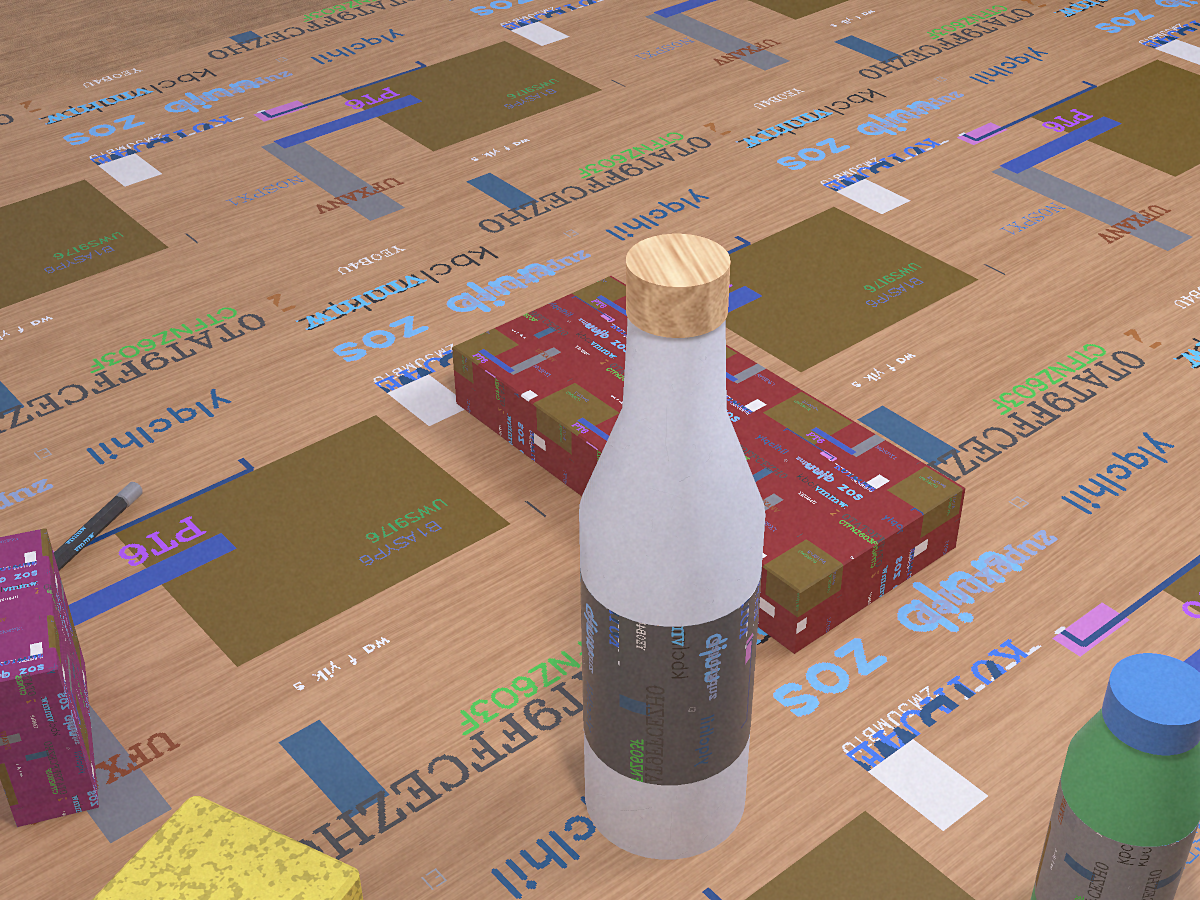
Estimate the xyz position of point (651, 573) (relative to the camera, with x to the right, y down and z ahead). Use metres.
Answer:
(0.016, 0.038, 0.493)

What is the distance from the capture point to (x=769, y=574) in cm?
64.7

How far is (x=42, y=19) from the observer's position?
10.548 feet

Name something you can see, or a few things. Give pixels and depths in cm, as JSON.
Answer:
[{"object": "bottle", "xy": [670, 571], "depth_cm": 49.1}]

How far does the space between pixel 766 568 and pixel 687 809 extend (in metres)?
0.12

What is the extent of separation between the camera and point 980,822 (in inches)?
23.11

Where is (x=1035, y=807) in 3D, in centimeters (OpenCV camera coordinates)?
(16.1, 13.2, 59.2)

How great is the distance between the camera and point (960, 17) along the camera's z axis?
1.19 m

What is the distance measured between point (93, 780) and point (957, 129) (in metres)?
0.70

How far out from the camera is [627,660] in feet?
1.70

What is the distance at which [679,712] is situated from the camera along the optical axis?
0.53m

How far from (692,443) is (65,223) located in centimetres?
59.9

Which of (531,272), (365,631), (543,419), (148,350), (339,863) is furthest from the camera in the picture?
(531,272)

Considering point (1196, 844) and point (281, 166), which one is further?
point (281, 166)

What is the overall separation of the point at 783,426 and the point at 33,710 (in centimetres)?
34.1

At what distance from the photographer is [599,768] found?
564 mm

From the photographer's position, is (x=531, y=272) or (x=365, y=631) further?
(x=531, y=272)

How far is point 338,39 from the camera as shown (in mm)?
1164
